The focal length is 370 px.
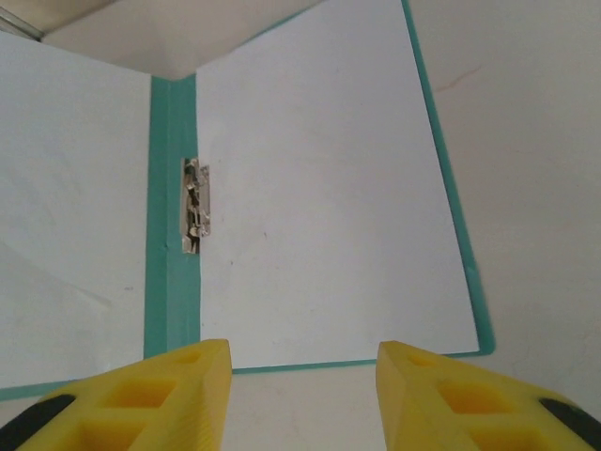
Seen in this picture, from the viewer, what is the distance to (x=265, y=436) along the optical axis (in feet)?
0.844

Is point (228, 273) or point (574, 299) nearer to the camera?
point (574, 299)

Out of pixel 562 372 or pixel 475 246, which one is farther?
pixel 475 246

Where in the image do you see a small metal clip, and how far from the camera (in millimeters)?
(192, 207), 346 millimeters

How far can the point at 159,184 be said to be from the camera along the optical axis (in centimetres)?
37.1

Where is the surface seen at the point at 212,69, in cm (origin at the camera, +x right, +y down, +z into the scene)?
(-9.0, -16.4, 38.4)

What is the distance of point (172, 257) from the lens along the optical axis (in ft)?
1.139

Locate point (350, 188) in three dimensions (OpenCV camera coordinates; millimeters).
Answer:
(38, -27, 269)

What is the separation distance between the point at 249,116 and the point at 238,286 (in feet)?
0.507

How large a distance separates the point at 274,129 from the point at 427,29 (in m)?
0.140

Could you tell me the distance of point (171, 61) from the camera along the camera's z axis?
42.6cm

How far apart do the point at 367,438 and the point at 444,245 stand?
0.127 meters

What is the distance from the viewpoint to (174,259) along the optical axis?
0.345m

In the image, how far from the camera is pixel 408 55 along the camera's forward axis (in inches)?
10.67

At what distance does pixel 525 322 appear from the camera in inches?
7.78

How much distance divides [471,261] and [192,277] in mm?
227

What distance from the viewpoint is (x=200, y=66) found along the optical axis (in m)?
0.396

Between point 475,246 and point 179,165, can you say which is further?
point 179,165
